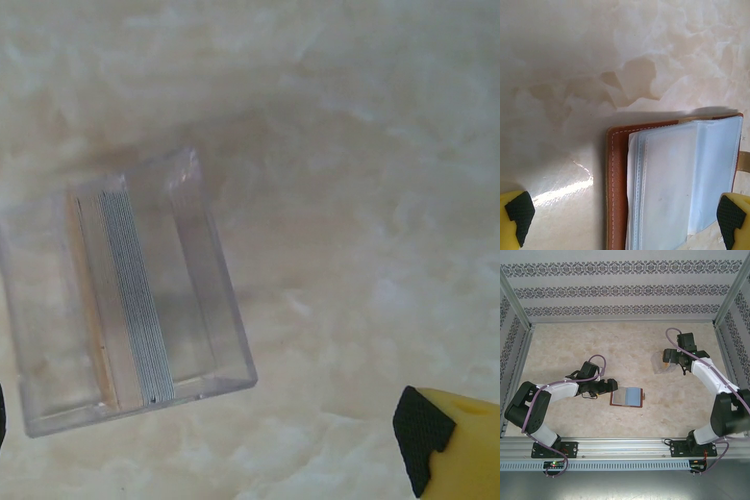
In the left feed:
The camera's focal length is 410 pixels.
Gripper pointing at the upright credit cards at column 132, row 302 with under 0.01 m of offset from its axis? True or false? Answer: false
What advance is still needed to bring the fingertips level with the upright credit cards at column 132, row 302 (m)? Leave out the unit. Answer: 0.072
